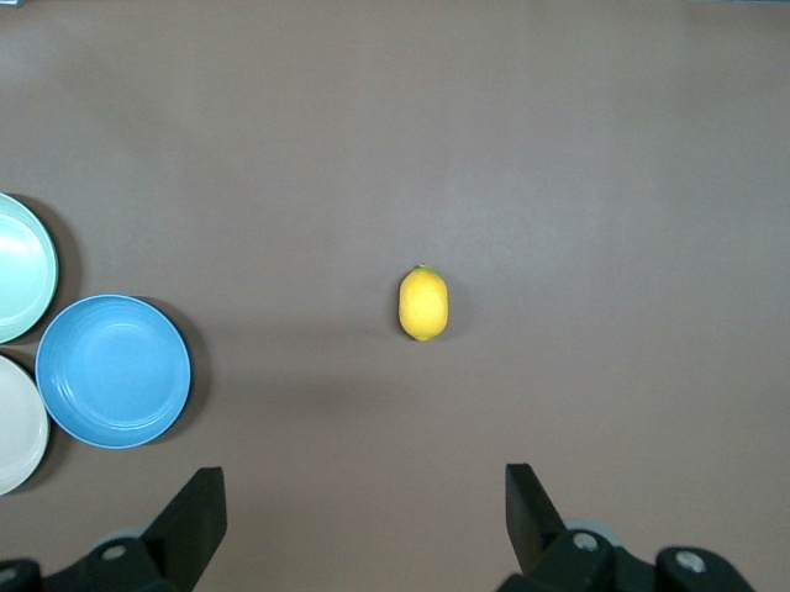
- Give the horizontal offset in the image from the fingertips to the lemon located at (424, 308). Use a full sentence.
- The off-center distance of the lemon located at (424, 308) from the gripper centerline is 1.8 inches to the right.
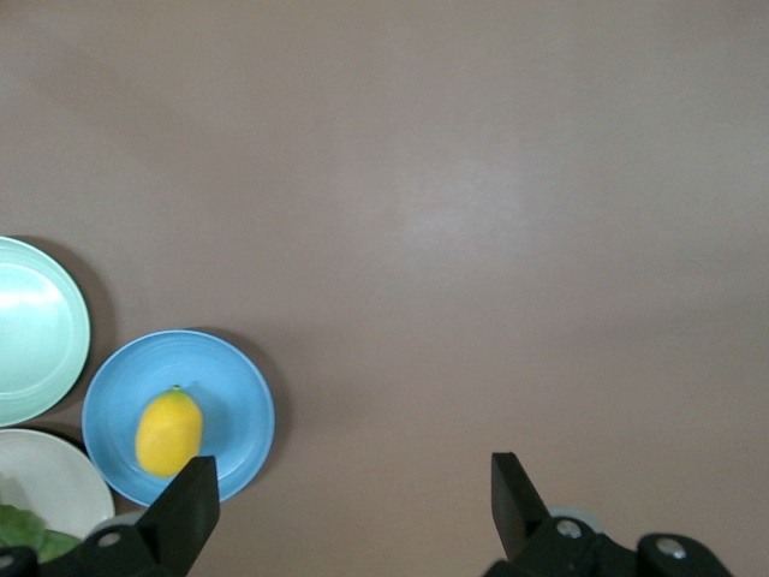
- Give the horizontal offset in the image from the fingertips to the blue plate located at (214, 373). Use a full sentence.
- The off-center distance of the blue plate located at (214, 373) from the gripper centerline is 7.0 inches to the left.
